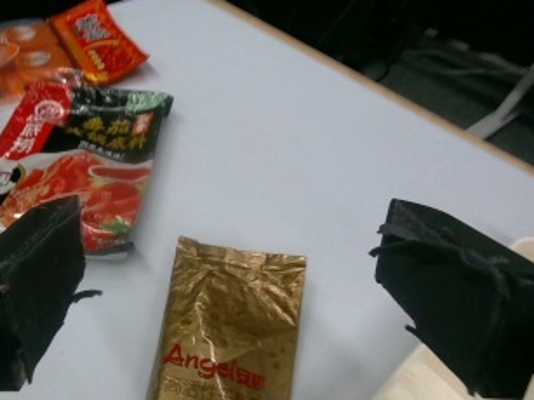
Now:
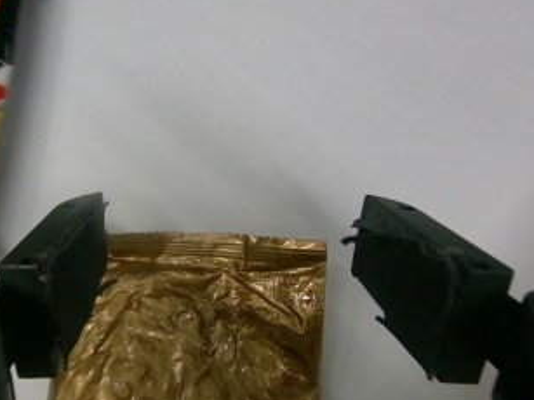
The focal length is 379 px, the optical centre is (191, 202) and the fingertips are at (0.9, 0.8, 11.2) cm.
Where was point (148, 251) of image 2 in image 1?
[218, 255]
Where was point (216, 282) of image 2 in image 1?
[250, 273]
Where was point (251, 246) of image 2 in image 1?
[269, 258]
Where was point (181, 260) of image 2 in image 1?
[233, 262]
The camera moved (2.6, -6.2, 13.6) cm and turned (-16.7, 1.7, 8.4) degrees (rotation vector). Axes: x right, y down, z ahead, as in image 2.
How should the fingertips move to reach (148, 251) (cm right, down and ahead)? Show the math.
In image 1: (218, 255)
Lens distortion: small
Corrected for the turn = (218, 255) rotated by (16.7, -1.7, -8.4) degrees = (206, 140)
Disparity in y = 140 − 251 = -111 px
Pixels from centre = 140 − 202 = -62 px
Depth = (focal length × move down − pixels from centre × move ahead) ÷ disparity = (379 × (-6.2) − (-62) × 13.6) ÷ (-111) = (-2349.8 − (-843.2)) ÷ (-111) = -1506.6 ÷ (-111) = 13.6 cm
Right of the camera = (x − centre x) × depth ÷ focal length = (148 − 191) × 13.6 ÷ 379 = -1.5 cm
Down from the camera = (y − centre y) × depth ÷ focal length = (251 − 202) × 13.6 ÷ 379 = 1.8 cm
From the fingertips = (right, down, depth) − fingertips = (-1.5, 1.8, 13.6) − (0.9, 0.8, 11.2) = (-2.4, 1.0, 2.4) cm
Between the fingers? no
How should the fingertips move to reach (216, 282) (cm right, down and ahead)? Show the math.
In image 1: (250, 273)
Lens distortion: small
Corrected for the turn = (250, 273) rotated by (16.7, -1.7, -8.4) degrees = (240, 153)
Disparity in y = 153 − 282 = -129 px
Pixels from centre = 153 − 202 = -49 px
Depth = (focal length × move down − pixels from centre × move ahead) ÷ disparity = (379 × (-6.2) − (-49) × 13.6) ÷ (-129) = (-2349.8 − (-666.4)) ÷ (-129) = -1683.4 ÷ (-129) = 13.0 cm
Right of the camera = (x − centre x) × depth ÷ focal length = (216 − 191) × 13.0 ÷ 379 = 0.9 cm
Down from the camera = (y − centre y) × depth ÷ focal length = (282 − 202) × 13.0 ÷ 379 = 2.7 cm
From the fingertips = (right, down, depth) − fingertips = (0.9, 2.7, 13.0) − (0.9, 0.8, 11.2) = (0.0, 1.9, 1.8) cm
Between the fingers? no
